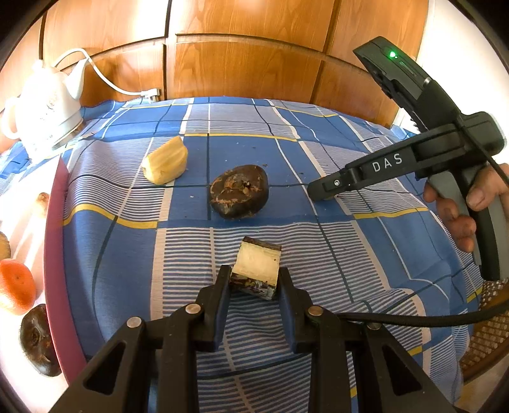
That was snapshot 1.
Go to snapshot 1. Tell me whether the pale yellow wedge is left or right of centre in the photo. left
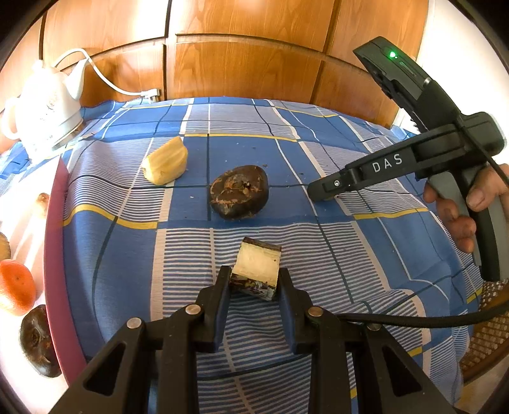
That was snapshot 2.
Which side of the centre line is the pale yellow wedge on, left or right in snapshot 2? left
